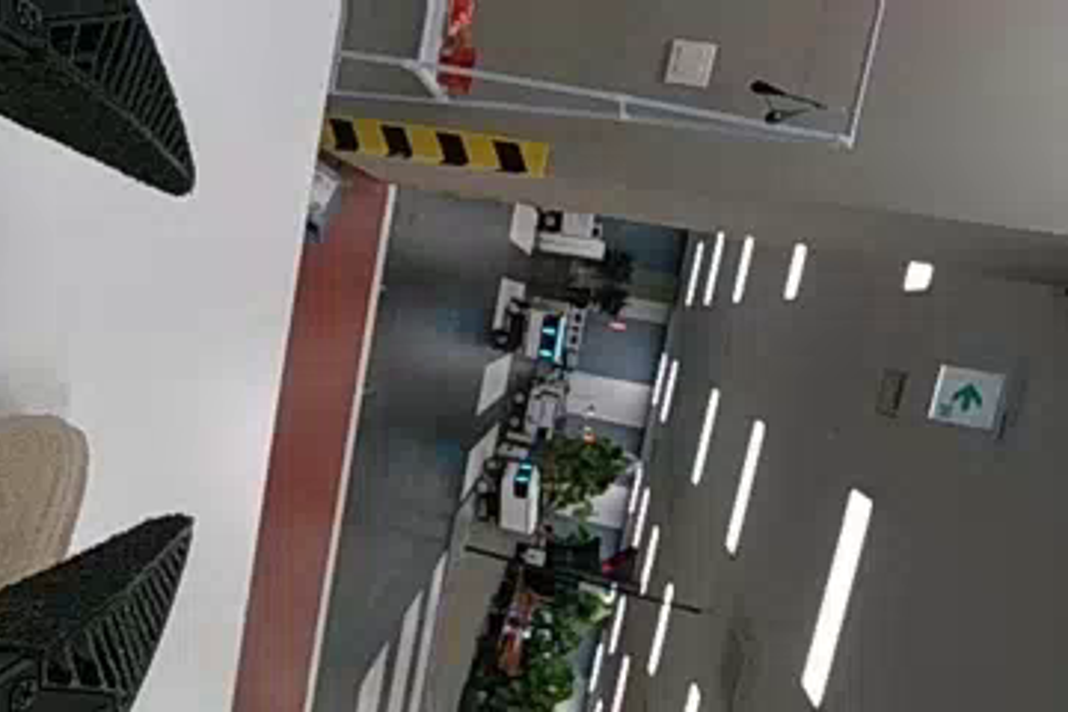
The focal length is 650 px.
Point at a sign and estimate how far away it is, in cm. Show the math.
Position in the image: (965, 407)
Edge pixels: (962, 426), (973, 368)
Size in pixels = √((973 − 962)² + (426 − 368)²) = 59 px
Physical size ≈ 23.7 cm
Distance = focal length × physical size / size in pixels = 650 × 23.7 / 59 = 261.1 cm
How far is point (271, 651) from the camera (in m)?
2.98
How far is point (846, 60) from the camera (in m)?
1.77
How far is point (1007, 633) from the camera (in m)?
2.31
